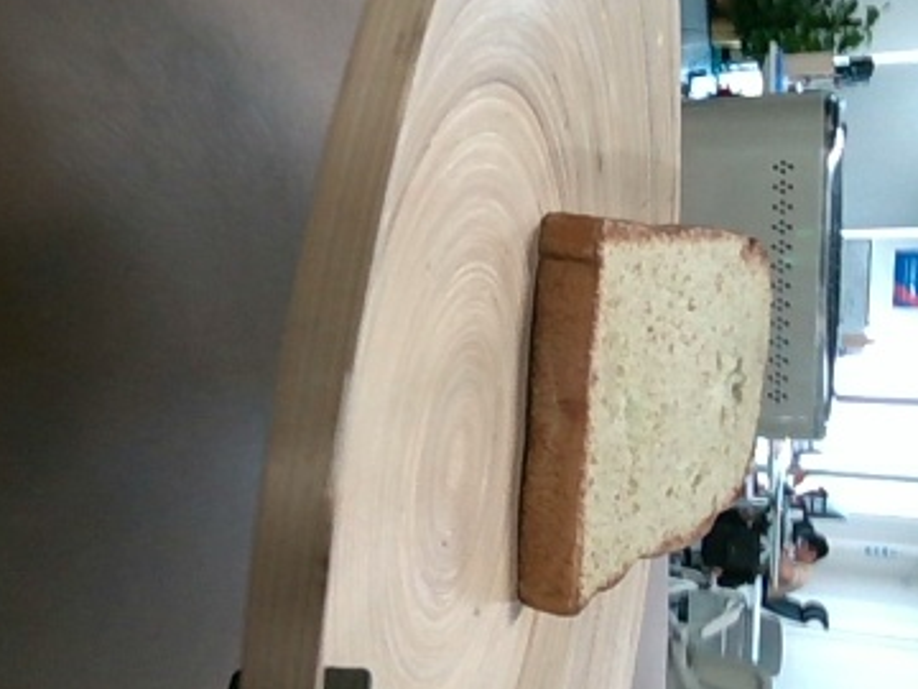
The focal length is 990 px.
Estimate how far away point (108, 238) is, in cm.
24.7
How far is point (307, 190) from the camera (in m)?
0.347
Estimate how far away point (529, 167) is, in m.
0.257
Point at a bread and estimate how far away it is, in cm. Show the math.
Position in the image: (651, 315)
Edge pixels: (630, 566), (659, 228)
Apparent span = √((659 - 630)² + (566 - 228)²) = 339 px
Physical span ≈ 10.4 cm
Depth = focal length × physical span / apparent span = 990 × 10.4 / 339 = 30.4 cm
